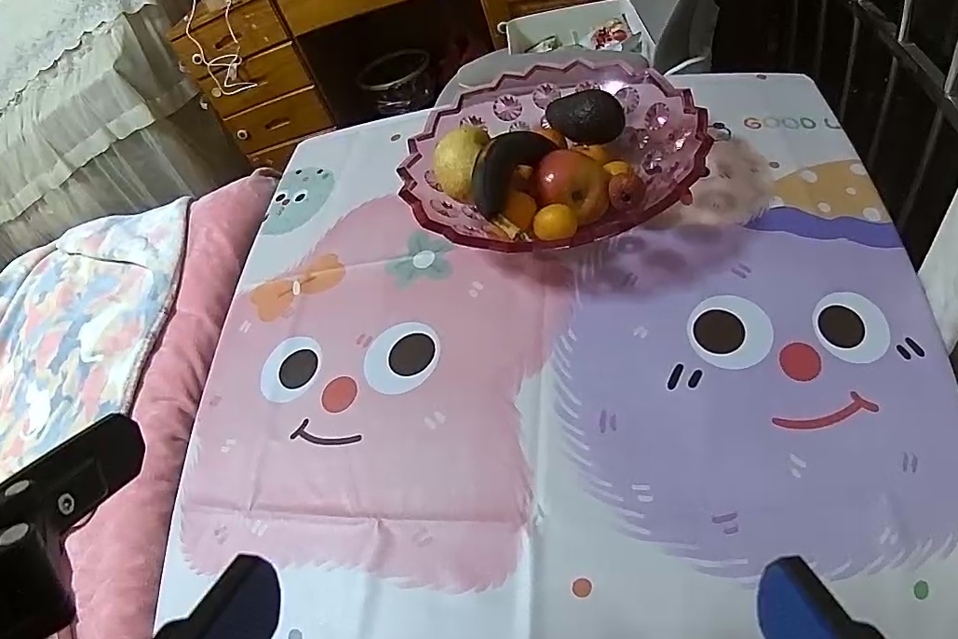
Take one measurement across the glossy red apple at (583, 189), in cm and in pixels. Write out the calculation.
Actual size ≈ 6.7 cm
Opposite edges: (537, 165), (609, 203)
Apparent size = √((609 - 537)² + (203 - 165)²) = 81 px
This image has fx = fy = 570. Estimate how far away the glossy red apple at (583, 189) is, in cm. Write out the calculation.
Distance = focal length · actual size / apparent size = 570 · 6.7 / 81 = 47.1 cm
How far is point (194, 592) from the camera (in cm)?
40.2
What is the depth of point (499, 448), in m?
0.407
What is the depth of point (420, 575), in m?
0.374
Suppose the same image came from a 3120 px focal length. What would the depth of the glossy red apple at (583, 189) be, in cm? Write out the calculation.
Distance = focal length · actual size / apparent size = 3120 · 6.7 / 81 = 258.1 cm
